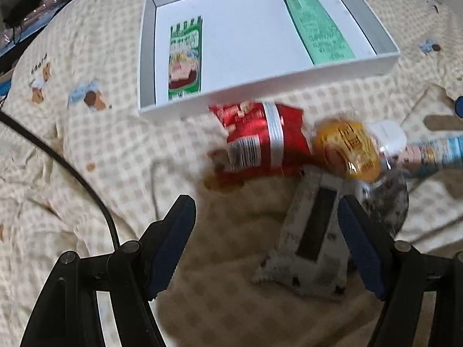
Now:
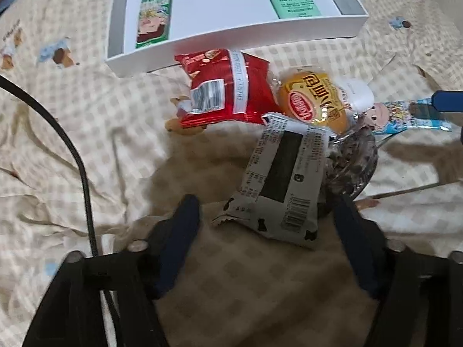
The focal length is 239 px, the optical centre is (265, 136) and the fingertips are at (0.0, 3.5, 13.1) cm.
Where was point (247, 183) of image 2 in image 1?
[284, 243]
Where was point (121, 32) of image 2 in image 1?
[152, 77]
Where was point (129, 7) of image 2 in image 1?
[158, 49]
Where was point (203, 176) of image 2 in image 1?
[242, 231]
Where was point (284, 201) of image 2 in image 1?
[317, 260]
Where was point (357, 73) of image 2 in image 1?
[389, 112]
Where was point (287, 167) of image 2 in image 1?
[321, 227]
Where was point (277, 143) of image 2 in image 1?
[313, 200]
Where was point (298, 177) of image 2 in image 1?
[332, 237]
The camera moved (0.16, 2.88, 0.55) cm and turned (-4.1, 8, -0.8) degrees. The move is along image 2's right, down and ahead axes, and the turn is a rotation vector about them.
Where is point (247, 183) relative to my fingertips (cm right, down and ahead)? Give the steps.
In image 1: (284, 243)
Lens distortion: too large to triangulate
Estimated depth ~ 13.5 cm
Right of the camera = (x - centre x) * depth / focal length = (247 - 265) * 13.5 / 239 = -1.0 cm
Down from the camera = (y - centre y) * depth / focal length = (183 - 136) * 13.5 / 239 = 2.7 cm
Offset = (right, down, depth) - fingertips = (-1.0, 2.7, 13.5) - (0.0, 3.5, 13.1) = (-1.0, -0.8, 0.4) cm
Would closing now pinch that exact spot? maybe
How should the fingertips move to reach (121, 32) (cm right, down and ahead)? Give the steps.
In image 1: (152, 77)
Lens distortion: too large to triangulate
Estimated depth ~ 20.4 cm
Right of the camera ~ -15.5 cm
Down from the camera ~ -11.3 cm
Offset = (right, down, depth) - fingertips = (-15.5, -11.3, 20.4) - (0.0, 3.5, 13.1) = (-15.5, -14.8, 7.3) cm
Would closing now pinch that exact spot? no
